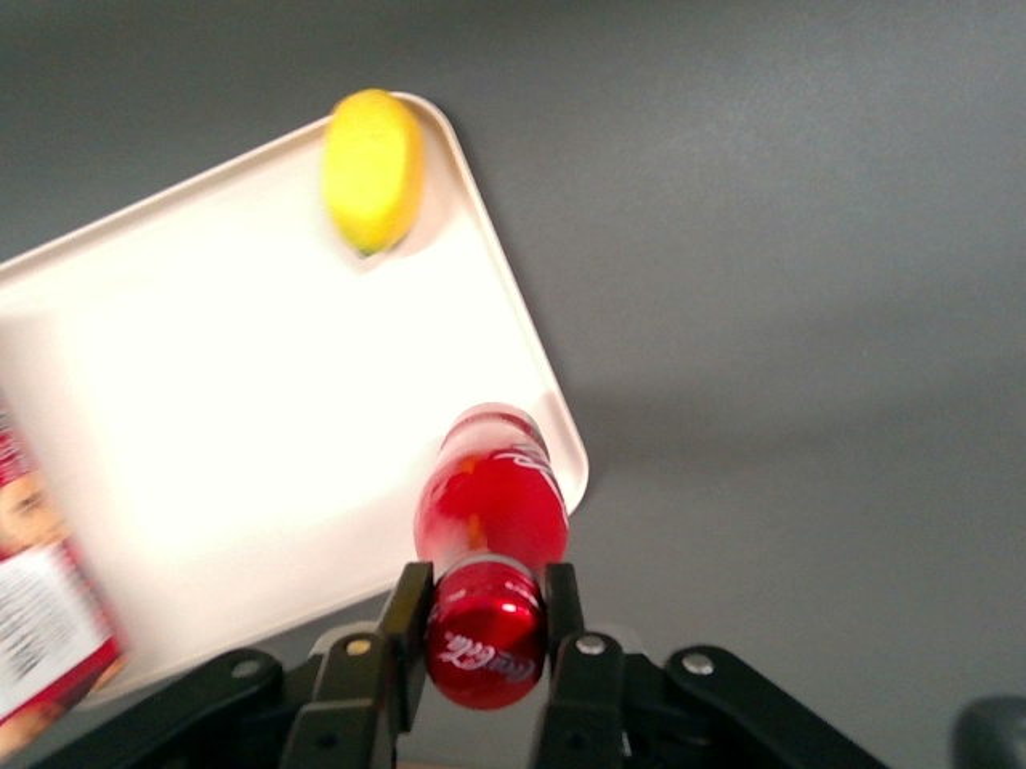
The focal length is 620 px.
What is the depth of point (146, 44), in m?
0.335
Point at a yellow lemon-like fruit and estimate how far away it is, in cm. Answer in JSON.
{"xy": [374, 169], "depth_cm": 30.0}
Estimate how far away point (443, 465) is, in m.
0.188
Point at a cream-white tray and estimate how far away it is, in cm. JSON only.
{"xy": [225, 417], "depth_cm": 35.0}
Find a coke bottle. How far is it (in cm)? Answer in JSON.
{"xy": [491, 513], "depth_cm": 16.2}
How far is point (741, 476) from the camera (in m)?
0.345
